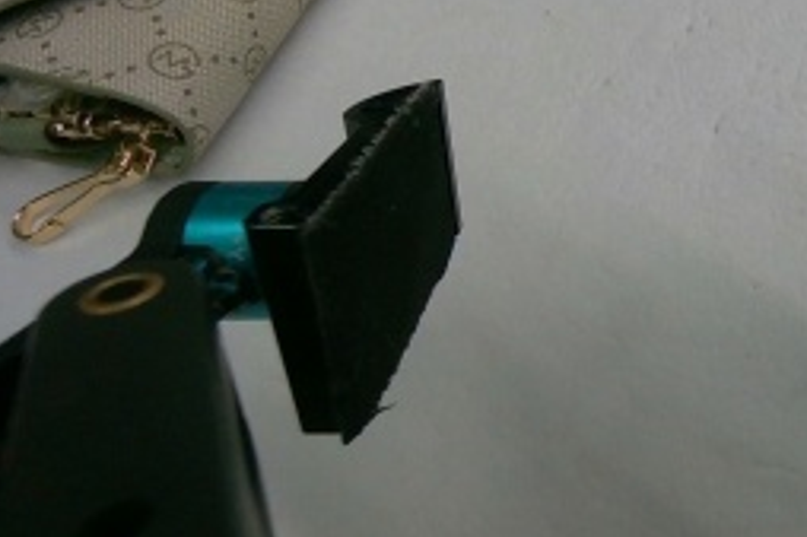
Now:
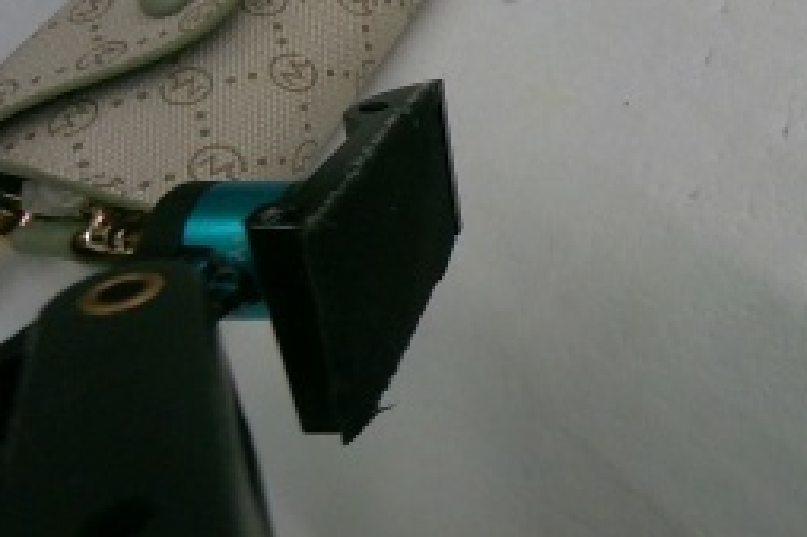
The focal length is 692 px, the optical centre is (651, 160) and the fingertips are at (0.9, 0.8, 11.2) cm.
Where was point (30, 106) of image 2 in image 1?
out of view
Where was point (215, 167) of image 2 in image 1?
[172, 60]
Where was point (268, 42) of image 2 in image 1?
out of view
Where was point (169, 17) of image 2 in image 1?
out of view
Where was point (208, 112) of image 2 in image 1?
[163, 16]
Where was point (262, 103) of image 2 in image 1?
[212, 9]
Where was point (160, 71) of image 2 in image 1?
out of view
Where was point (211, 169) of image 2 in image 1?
[169, 62]
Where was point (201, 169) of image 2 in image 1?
[160, 62]
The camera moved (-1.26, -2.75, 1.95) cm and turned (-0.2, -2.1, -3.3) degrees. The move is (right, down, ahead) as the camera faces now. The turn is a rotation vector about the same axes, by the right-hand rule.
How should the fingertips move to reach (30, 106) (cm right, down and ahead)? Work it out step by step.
Match in image 1: out of view, so can't triangulate
Depth ≈ 12.4 cm
Right of the camera ≈ -11.3 cm
Down from the camera ≈ -1.0 cm
Offset = (right, down, depth) − fingertips = (-11.3, -1.0, 12.4) − (0.9, 0.8, 11.2) = (-12.2, -1.8, 1.2) cm
Between the fingers? no
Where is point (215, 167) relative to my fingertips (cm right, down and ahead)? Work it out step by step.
Match in image 1: (172, 60)
Lens distortion: small
Without the rotation = (172, 60) rotated by (0.2, 2.1, 3.3) degrees = (215, 34)
Parallax in y = 34 − 167 = -133 px
Pixels from centre = 34 − 160 = -126 px
Depth = (focal length × move down − pixels from centre × move ahead) / parallax = (692 × (-2.75) − (-126) × 1.95) / (-133) = (-1903 − (-245.7)) / (-133) = -1657.3 / (-133) = 12.5 cm
Right of the camera = (x − centre x) × depth / focal length = (215 − 651) × 12.5 / 692 = -7.9 cm
Down from the camera = (y − centre y) × depth / focal length = (167 − 160) × 12.5 / 692 = 0.1 cm
Offset = (right, down, depth) − fingertips = (-7.9, 0.1, 12.5) − (0.9, 0.8, 11.2) = (-8.8, -0.7, 1.3) cm
Between the fingers? no
